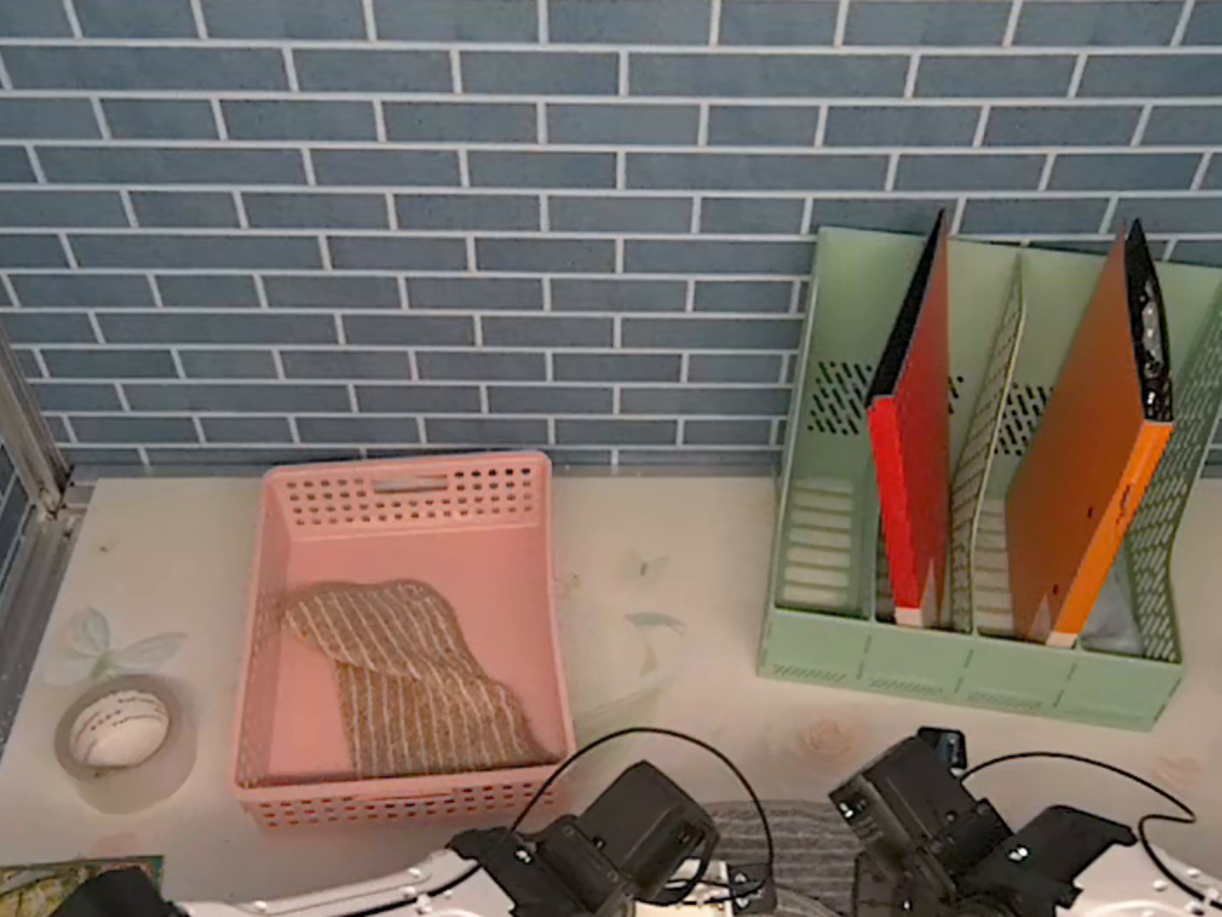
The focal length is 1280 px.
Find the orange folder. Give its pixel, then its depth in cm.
(1094, 452), 84.8 cm
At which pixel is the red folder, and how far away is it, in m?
(915, 419), 0.889 m
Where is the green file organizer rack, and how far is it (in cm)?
(827, 619), 102.8 cm
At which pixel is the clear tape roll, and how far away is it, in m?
(125, 737), 1.037 m
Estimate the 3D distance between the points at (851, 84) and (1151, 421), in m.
0.345
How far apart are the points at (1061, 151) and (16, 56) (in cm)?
80.0
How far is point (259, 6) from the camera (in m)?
0.914
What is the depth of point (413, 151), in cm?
100.5
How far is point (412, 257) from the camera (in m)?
1.077
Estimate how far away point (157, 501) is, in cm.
126.2
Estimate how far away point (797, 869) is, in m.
0.960
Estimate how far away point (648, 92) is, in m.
0.968
